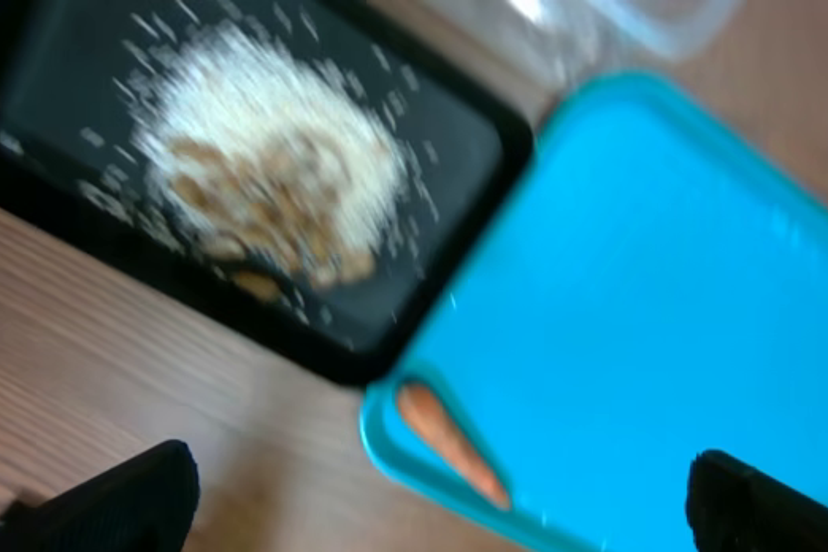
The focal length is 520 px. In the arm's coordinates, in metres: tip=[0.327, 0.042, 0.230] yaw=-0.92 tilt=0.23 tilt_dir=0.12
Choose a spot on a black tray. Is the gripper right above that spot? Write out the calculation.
Black tray: at (0, 111)
Where the gripper would land: (399, 243)
Offset right in the picture: about -0.215 m
Offset up in the picture: about 0.076 m
Picture right, in the arm's axes = (cos(yaw), sin(yaw)) = (cos(-0.92), sin(-0.92)) = (0.606, -0.796)
Picture up, in the arm's axes = (-sin(yaw), cos(yaw)) = (0.796, 0.606)
Move = offset right * picture right + offset up * picture up = -0.215 * (0.606, -0.796) + 0.076 * (0.796, 0.606) = (-0.070, 0.217) m
Goal = tip + move = (0.327, 0.042) + (-0.070, 0.217) = (0.257, 0.259) m
Distance to move = sqrt((-0.070)^2 + 0.217^2) = 0.228 m
Lined up (within 0.02 m)? 0.228 >= 0.02, so no
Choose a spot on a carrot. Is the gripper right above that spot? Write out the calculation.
Carrot: at (427, 417)
Where the gripper would land: (399, 243)
Offset right in the picture: about 0.017 m
Offset up in the picture: about -0.115 m
Picture right, in the arm's axes = (cos(yaw), sin(yaw)) = (cos(-0.92), sin(-0.92)) = (0.606, -0.796)
Picture up, in the arm's axes = (-sin(yaw), cos(yaw)) = (0.796, 0.606)
Move = offset right * picture right + offset up * picture up = 0.017 * (0.606, -0.796) + (-0.115) * (0.796, 0.606) = (-0.081, -0.083) m
Goal = tip + move = (0.327, 0.042) + (-0.081, -0.083) = (0.246, -0.041) m
Distance to move = sqrt((-0.081)^2 + (-0.083)^2) = 0.116 m
Lined up (within 0.02 m)? 0.116 >= 0.02, so no
